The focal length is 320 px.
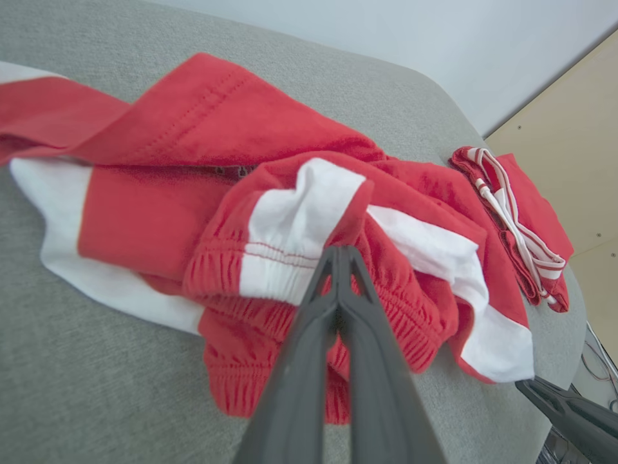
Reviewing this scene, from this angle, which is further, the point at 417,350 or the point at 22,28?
the point at 22,28

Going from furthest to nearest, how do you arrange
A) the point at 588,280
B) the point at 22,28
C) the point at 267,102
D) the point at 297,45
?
the point at 588,280 → the point at 297,45 → the point at 22,28 → the point at 267,102

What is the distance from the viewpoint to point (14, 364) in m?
0.107

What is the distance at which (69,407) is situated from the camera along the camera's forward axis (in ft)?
0.359

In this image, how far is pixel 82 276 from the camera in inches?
4.85

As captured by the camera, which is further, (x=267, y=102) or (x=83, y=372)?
(x=267, y=102)

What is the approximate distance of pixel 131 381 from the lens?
0.121 metres

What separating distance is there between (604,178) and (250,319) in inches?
56.44

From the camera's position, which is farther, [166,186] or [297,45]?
[297,45]

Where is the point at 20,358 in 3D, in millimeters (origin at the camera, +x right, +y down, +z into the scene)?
(-96, 42, 109)

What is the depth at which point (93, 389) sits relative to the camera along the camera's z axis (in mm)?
114

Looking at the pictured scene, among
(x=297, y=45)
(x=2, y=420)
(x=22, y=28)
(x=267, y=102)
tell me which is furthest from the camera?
(x=297, y=45)

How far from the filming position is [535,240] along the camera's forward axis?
30.1cm

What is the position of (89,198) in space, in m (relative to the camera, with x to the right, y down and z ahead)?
(-0.076, -0.012, 0.114)

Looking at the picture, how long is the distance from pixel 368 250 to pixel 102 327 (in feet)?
0.342

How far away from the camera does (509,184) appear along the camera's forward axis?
33.7 centimetres

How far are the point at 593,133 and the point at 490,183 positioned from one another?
3.683 ft

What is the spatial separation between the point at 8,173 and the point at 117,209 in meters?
0.062

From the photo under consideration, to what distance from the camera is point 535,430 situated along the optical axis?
0.235 meters

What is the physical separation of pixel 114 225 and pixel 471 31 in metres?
0.800

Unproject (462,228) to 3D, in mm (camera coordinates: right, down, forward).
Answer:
(74, -2, 146)

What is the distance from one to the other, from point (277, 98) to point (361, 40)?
51.9cm

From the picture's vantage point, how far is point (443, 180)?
0.166 m
